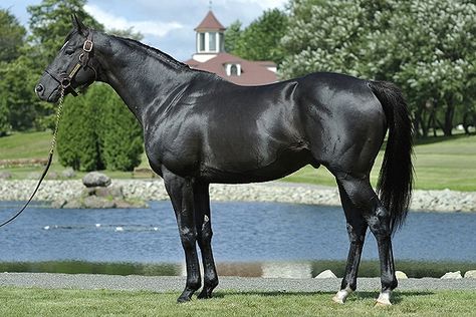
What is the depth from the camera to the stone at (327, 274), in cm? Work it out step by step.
Edges: (314, 277), (337, 276)
Physical size across the view ≈ 33.7 cm
Size in the image = √((337 − 314)² + (277 − 276)²) = 23 px
Focal length ≈ 990 px
Distance from the camera = focal length × physical size ÷ size in the image = 990 × 33.7 ÷ 23 = 1450.6 cm
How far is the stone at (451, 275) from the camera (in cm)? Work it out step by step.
Edges: (440, 277), (462, 276)
Physical size across the view ≈ 34.2 cm
Size in the image = √((462 − 440)² + (277 − 276)²) = 22 px
Distance from the camera = focal length × physical size ÷ size in the image = 990 × 34.2 ÷ 22 = 1539.0 cm
